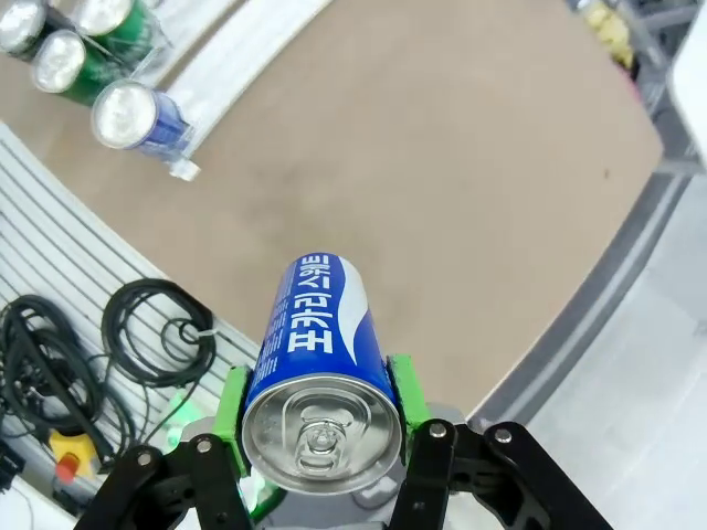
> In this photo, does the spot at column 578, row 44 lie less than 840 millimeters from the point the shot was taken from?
yes
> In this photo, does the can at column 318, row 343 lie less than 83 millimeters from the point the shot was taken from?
no
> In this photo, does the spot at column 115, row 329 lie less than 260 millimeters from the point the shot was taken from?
no
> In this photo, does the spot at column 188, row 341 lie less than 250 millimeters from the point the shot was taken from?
no
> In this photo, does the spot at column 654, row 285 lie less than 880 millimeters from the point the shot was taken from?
no
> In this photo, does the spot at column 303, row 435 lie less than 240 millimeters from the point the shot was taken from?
yes
